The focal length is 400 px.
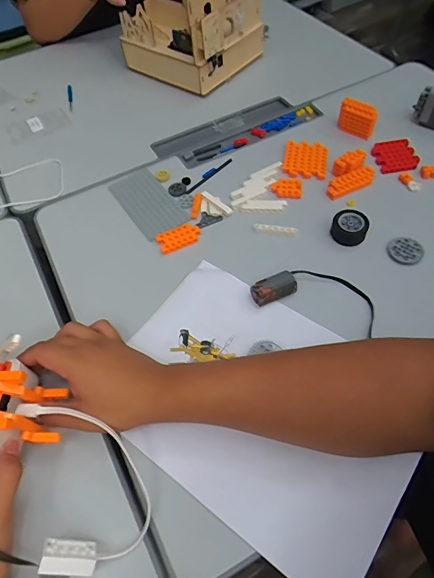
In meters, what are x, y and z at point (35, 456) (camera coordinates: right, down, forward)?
(-0.170, 0.157, 0.377)

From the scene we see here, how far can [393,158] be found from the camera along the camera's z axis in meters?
0.567

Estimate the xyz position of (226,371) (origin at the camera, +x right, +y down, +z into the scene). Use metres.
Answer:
(0.008, 0.072, 0.348)

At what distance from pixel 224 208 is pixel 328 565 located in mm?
399

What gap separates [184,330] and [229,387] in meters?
0.117

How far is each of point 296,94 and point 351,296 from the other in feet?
2.867

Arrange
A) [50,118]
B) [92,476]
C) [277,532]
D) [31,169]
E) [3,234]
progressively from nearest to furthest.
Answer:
1. [277,532]
2. [92,476]
3. [3,234]
4. [31,169]
5. [50,118]

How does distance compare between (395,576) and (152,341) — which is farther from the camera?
(395,576)

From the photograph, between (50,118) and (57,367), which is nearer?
(57,367)

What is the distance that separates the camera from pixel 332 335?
0.433m

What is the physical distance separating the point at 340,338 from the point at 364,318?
3.6cm

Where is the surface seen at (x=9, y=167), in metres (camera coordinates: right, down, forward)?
(-0.323, -0.190, 0.628)

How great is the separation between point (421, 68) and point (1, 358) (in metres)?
0.750

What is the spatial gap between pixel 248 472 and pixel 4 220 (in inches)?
17.90

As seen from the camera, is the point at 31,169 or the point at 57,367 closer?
the point at 57,367

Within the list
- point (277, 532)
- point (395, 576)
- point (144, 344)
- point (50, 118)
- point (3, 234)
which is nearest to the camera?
point (277, 532)

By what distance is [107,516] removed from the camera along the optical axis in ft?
1.163

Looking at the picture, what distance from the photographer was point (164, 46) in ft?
2.305

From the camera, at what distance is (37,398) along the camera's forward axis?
37.4 cm

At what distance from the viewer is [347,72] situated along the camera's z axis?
87.9 cm

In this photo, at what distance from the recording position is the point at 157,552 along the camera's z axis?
335 mm

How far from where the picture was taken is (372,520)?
1.114 feet

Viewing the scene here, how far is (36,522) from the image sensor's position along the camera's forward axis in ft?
1.154
